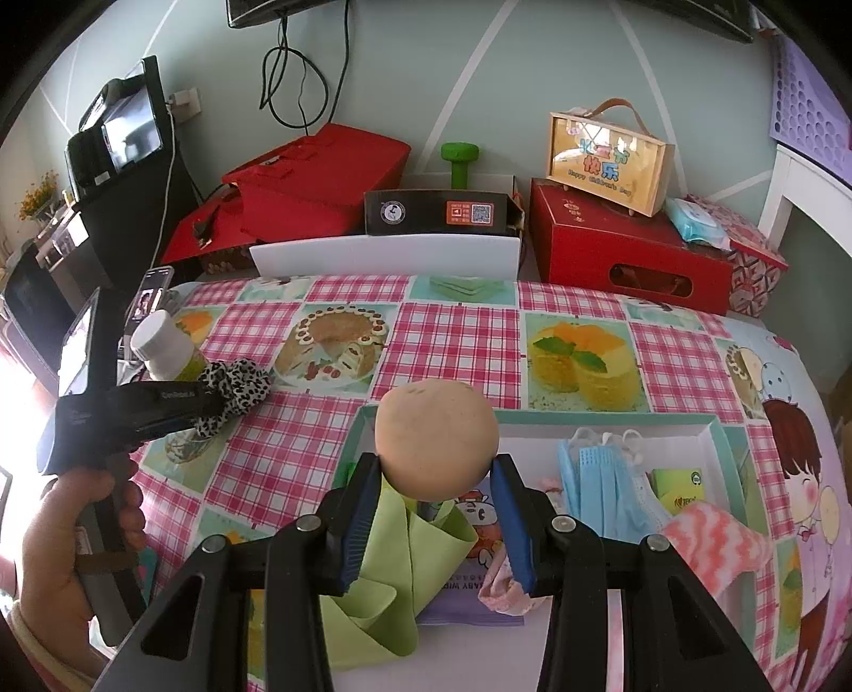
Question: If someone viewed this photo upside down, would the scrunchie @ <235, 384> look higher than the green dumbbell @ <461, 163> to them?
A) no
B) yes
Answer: B

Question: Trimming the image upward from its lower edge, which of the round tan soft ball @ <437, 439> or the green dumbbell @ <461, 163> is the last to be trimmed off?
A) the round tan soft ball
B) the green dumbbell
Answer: B

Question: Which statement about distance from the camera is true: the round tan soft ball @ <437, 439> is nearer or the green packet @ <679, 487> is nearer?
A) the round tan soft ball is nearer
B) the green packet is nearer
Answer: A

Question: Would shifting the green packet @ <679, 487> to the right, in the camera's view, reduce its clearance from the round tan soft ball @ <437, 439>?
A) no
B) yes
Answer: A

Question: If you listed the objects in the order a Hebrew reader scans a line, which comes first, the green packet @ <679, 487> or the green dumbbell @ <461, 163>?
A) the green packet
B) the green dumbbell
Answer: A

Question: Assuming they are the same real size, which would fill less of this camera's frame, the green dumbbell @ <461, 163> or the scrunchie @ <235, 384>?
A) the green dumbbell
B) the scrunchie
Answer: A

